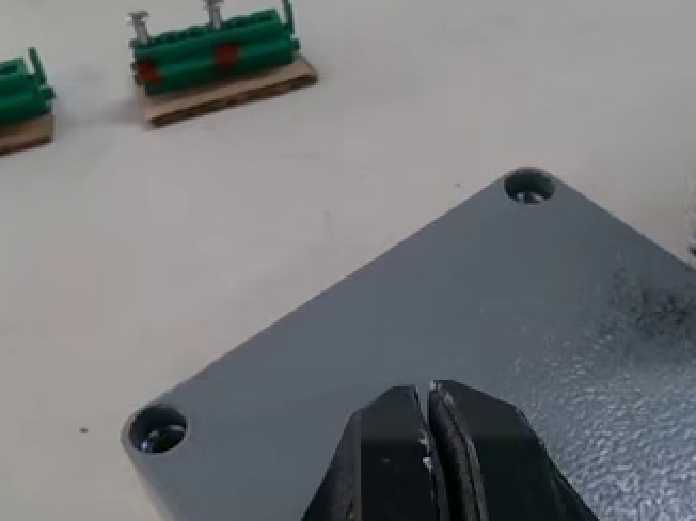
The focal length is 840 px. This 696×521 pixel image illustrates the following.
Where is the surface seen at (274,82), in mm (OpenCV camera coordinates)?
(-21, -50, 246)

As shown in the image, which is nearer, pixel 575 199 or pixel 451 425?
pixel 451 425

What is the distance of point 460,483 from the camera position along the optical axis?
0.078m

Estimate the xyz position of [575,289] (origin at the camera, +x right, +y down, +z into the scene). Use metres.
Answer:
(0.033, 0.004, 0.122)

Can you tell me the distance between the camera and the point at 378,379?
0.375 ft

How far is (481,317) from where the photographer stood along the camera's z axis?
12.0 centimetres

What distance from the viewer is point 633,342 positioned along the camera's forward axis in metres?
0.115

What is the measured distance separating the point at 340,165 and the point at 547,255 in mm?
106

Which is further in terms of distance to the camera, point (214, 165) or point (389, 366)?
point (214, 165)

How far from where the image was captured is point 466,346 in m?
0.117

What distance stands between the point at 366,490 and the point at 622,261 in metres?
0.069

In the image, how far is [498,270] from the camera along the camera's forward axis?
12.6 cm

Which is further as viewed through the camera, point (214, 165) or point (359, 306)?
point (214, 165)

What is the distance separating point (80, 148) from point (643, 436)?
0.597 ft

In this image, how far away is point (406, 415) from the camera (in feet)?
0.302

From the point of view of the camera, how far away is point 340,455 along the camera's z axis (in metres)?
0.085

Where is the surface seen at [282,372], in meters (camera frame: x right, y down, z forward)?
(-0.009, 0.016, 0.116)

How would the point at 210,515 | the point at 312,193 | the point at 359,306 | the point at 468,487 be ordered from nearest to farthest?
the point at 468,487, the point at 210,515, the point at 359,306, the point at 312,193

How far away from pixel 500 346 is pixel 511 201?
0.093 ft

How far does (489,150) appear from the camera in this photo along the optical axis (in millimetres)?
226

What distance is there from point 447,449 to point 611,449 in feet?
0.090

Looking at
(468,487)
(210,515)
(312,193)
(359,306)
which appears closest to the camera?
(468,487)
